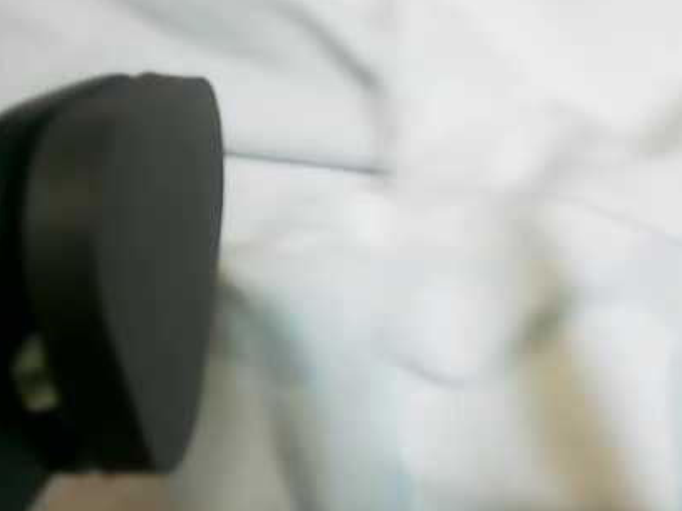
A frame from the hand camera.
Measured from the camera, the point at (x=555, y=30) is 0.252 meters away.
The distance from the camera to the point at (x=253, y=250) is 0.271 meters.
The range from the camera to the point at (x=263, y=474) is 0.260 meters.
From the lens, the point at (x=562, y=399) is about 0.232 meters away.
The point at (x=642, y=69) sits 0.241 meters from the camera.
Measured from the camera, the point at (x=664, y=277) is 0.228 meters away.
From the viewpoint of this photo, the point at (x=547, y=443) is 0.232 meters away.
